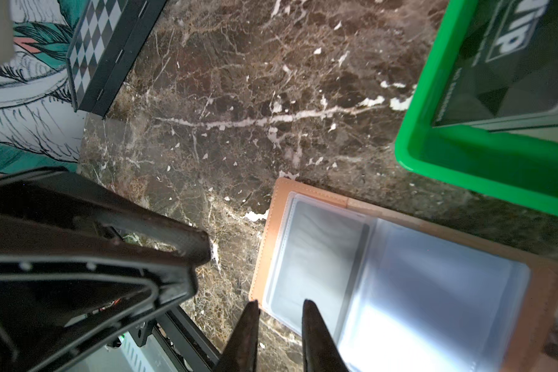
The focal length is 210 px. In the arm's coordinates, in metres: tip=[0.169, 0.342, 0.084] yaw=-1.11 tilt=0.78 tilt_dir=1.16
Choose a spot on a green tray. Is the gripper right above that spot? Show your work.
Green tray: at (517, 168)
Going straight down, the gripper lands at: (323, 277)
Offset right in the image ~ 0.101 m
Offset up in the image ~ 0.062 m
Image right, in the arm's axes = (cos(yaw), sin(yaw)) = (cos(-1.11), sin(-1.11)) = (0.445, -0.896)
Image up, in the arm's axes = (-sin(yaw), cos(yaw)) = (0.896, 0.445)
Move = offset right * image right + offset up * image up = 0.101 * (0.445, -0.896) + 0.062 * (0.896, 0.445) = (0.100, -0.063) m
Target = tip + move = (0.169, 0.342) + (0.100, -0.063) = (0.269, 0.279) m
Distance to move = sqrt(0.100**2 + (-0.063)**2) = 0.118 m
Lined up (within 0.02 m)? 0.118 >= 0.02, so no
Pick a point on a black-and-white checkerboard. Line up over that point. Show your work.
Black-and-white checkerboard: at (99, 21)
Going straight down, the gripper lands at: (323, 277)
Offset right in the image ~ -0.312 m
Offset up in the image ~ 0.307 m
Image right, in the arm's axes = (cos(yaw), sin(yaw)) = (cos(-1.11), sin(-1.11)) = (0.445, -0.896)
Image up, in the arm's axes = (-sin(yaw), cos(yaw)) = (0.896, 0.445)
Move = offset right * image right + offset up * image up = -0.312 * (0.445, -0.896) + 0.307 * (0.896, 0.445) = (0.136, 0.416) m
Target = tip + move = (0.169, 0.342) + (0.136, 0.416) = (0.305, 0.758) m
Distance to move = sqrt(0.136**2 + 0.416**2) = 0.438 m
Lined up to begin with (within 0.02 m)? 0.438 >= 0.02, so no
